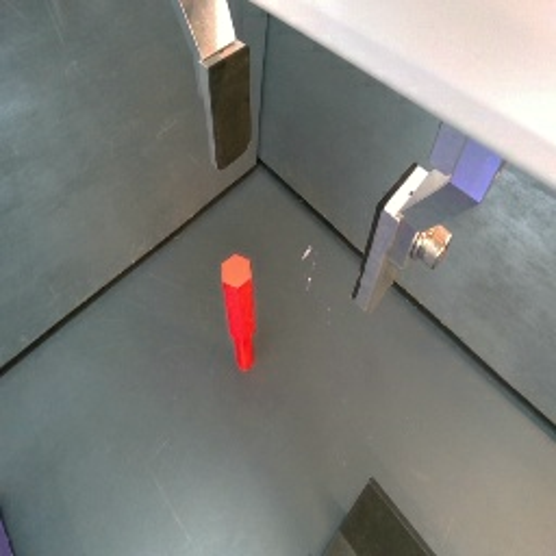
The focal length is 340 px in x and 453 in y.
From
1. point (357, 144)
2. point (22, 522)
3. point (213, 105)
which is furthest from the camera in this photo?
point (357, 144)

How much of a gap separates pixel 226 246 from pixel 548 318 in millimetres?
304

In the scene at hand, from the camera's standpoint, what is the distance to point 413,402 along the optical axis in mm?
298

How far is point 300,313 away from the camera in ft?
1.11

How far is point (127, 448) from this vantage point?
278mm

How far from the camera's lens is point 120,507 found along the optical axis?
0.845 feet

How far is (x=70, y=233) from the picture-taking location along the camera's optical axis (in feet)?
1.08

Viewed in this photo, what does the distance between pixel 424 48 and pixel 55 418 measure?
1.093 ft

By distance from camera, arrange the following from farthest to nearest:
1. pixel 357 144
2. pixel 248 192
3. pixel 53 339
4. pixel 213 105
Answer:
pixel 248 192 > pixel 357 144 > pixel 53 339 > pixel 213 105

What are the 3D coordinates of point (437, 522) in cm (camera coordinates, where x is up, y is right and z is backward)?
(-13.7, 12.6, -25.4)

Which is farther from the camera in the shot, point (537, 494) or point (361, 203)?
point (361, 203)

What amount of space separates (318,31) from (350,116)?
0.31 m

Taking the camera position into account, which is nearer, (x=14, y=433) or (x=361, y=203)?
(x=14, y=433)

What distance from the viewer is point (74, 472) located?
0.883ft

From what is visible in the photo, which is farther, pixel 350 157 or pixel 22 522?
pixel 350 157

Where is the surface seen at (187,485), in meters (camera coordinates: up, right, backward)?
(-0.121, -0.066, -0.265)

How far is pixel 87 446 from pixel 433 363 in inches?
12.12

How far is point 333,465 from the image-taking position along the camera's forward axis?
0.896 ft

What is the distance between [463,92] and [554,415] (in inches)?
12.48

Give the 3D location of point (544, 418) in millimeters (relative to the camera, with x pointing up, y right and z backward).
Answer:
(-89, 235, -291)

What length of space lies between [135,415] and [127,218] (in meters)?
0.15

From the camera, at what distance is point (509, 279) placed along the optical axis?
29.8 cm

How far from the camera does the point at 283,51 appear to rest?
1.321 feet
